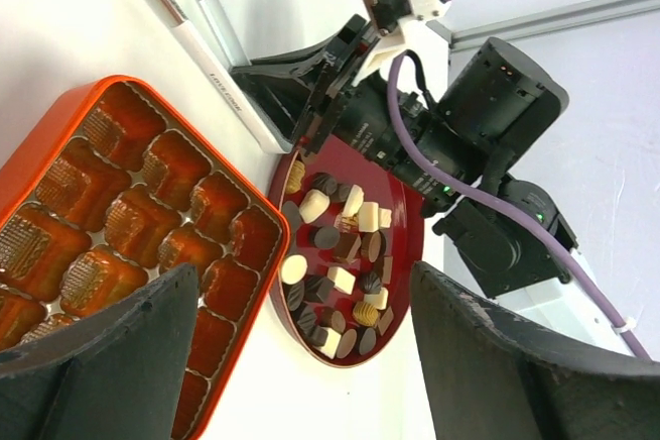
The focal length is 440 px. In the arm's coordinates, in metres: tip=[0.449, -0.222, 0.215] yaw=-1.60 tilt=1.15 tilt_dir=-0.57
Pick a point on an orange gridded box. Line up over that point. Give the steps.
Orange gridded box: at (115, 201)
Going straight down, the gripper lands at: (103, 252)
Offset right in the image ≈ 0.012 m
Offset up in the image ≈ 0.029 m
Image right, in the arm's axes = (cos(yaw), sin(yaw)) = (cos(-1.60), sin(-1.60)) = (-0.029, -1.000)
Image up, in the arm's axes = (-sin(yaw), cos(yaw)) = (1.000, -0.029)
Move = offset right · image right + offset up · image up = 0.012 · (-0.029, -1.000) + 0.029 · (1.000, -0.029) = (0.029, -0.013) m
Target = tip + move = (0.449, -0.222) + (0.029, -0.013) = (0.478, -0.235) m
Distance to move = √(0.029² + (-0.013)²) = 0.032 m
Lined up before the move (within 0.02 m)? 0.032 ≥ 0.02, so no
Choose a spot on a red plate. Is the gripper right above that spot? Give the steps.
Red plate: at (338, 160)
Going straight down, the gripper lands at: (103, 252)
Offset right in the image ≈ 0.289 m
Offset up in the image ≈ 0.086 m
Image right, in the arm's axes = (cos(yaw), sin(yaw)) = (cos(-1.60), sin(-1.60)) = (-0.029, -1.000)
Image up, in the arm's axes = (-sin(yaw), cos(yaw)) = (1.000, -0.029)
Move = offset right · image right + offset up · image up = 0.289 · (-0.029, -1.000) + 0.086 · (1.000, -0.029) = (0.078, -0.291) m
Target = tip + move = (0.449, -0.222) + (0.078, -0.291) = (0.527, -0.513) m
Distance to move = √(0.078² + (-0.291)²) = 0.301 m
Lined up (within 0.02 m)? 0.301 ≥ 0.02, so no
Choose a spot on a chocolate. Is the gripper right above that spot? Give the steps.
Chocolate: at (323, 238)
Going straight down, the gripper lands at: (103, 252)
Offset right in the image ≈ 0.245 m
Offset up in the image ≈ -0.001 m
Image right, in the arm's axes = (cos(yaw), sin(yaw)) = (cos(-1.60), sin(-1.60)) = (-0.029, -1.000)
Image up, in the arm's axes = (-sin(yaw), cos(yaw)) = (1.000, -0.029)
Move = offset right · image right + offset up · image up = 0.245 · (-0.029, -1.000) + (-0.001) · (1.000, -0.029) = (-0.008, -0.245) m
Target = tip + move = (0.449, -0.222) + (-0.008, -0.245) = (0.441, -0.467) m
Distance to move = √((-0.008)² + (-0.245)²) = 0.245 m
Lined up (within 0.02 m)? 0.245 ≥ 0.02, so no
